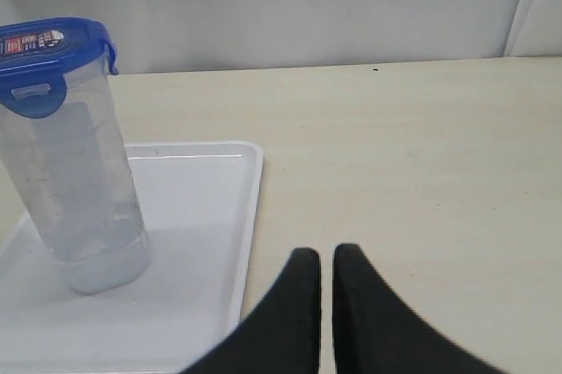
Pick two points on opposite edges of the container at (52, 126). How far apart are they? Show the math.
True size: about 18.9 cm
Edges: (40, 21), (85, 293)
Apparent size = sqrt((85 - 40)^2 + (293 - 21)^2) = 276 px
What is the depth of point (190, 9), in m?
0.662
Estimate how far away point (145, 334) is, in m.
0.328
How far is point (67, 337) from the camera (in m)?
0.328
